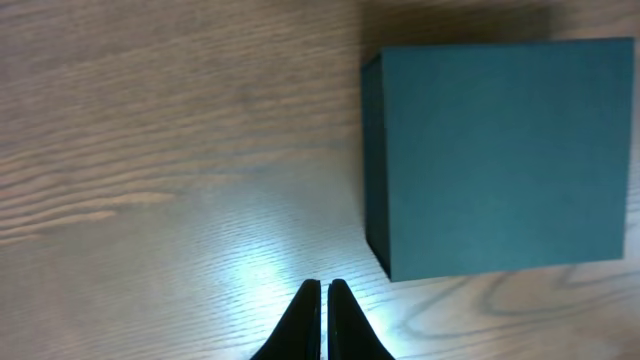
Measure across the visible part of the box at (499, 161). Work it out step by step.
True size ≈ 18.1 cm
Edge pixels: (495, 45), (504, 270)
Apparent size = sqrt((504 - 495)^2 + (270 - 45)^2) = 225 px
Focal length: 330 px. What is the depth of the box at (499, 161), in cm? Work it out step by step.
Depth = focal length * true size / apparent size = 330 * 18.1 / 225 = 26.5 cm
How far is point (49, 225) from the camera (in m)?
0.317
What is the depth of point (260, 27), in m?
0.303
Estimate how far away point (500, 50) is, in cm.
24.0
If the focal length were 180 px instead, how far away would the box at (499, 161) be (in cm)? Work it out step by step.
Depth = focal length * true size / apparent size = 180 * 18.1 / 225 = 14.5 cm
